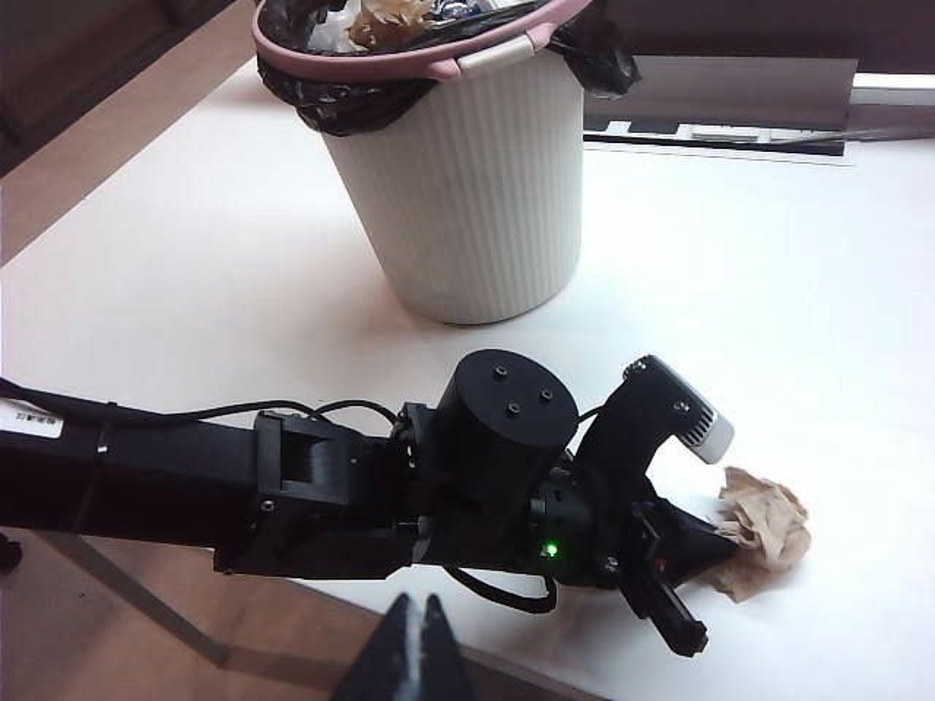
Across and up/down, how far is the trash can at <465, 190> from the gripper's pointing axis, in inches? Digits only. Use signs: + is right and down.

[-0.3, 2.7]

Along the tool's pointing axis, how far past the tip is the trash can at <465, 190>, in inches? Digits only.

15.6

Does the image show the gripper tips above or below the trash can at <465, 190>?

below

